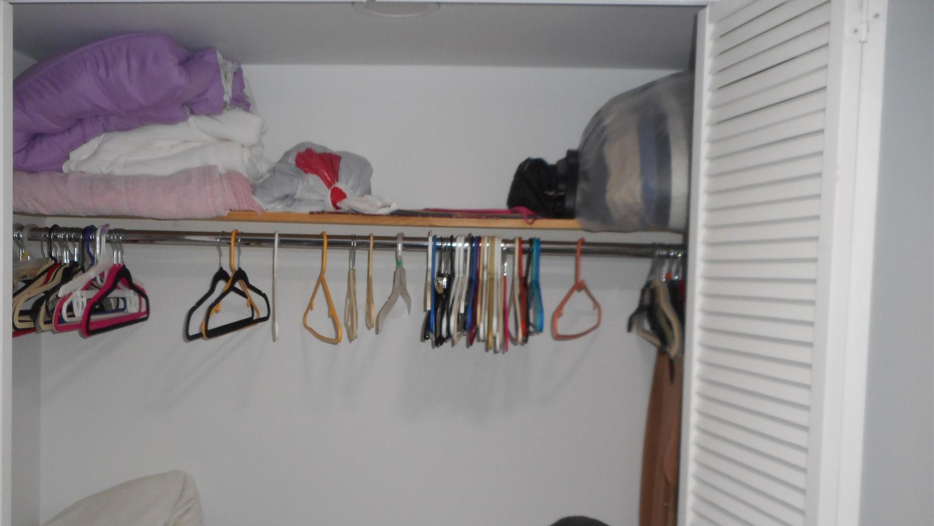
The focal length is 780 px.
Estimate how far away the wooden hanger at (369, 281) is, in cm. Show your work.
Edge pixels: (370, 234), (369, 329)
Actual size ~ 21.0 cm
Size in the image = sqrt((370 - 369)**2 + (329 - 234)**2) = 95 px
Distance = focal length * actual size / size in the image = 780 * 21.0 / 95 = 172.4 cm
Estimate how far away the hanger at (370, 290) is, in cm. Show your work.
Edge pixels: (370, 235), (370, 329)
Actual size ~ 20.9 cm
Size in the image = 329 - 235 = 94 px
Distance = focal length * actual size / size in the image = 780 * 20.9 / 94 = 173.4 cm
